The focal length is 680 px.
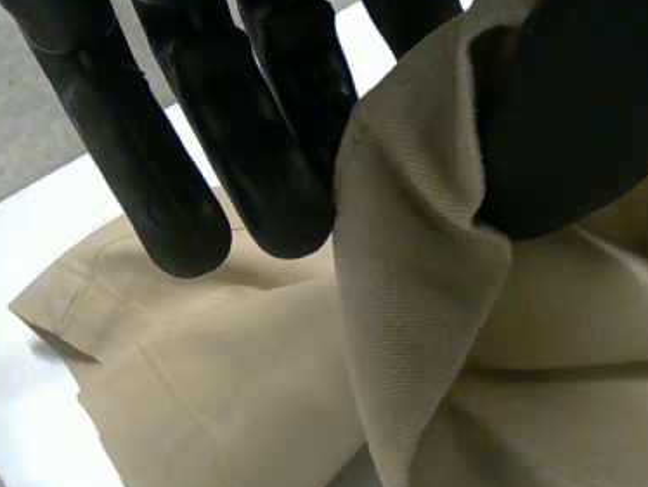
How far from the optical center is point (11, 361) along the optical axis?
38.8 cm

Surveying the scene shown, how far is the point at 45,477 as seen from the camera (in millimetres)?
285

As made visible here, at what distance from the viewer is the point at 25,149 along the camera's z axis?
66.9cm

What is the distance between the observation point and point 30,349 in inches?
15.41

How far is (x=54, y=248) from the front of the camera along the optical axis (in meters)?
0.519

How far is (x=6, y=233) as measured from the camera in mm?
587

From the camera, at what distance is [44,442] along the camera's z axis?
30.8 centimetres
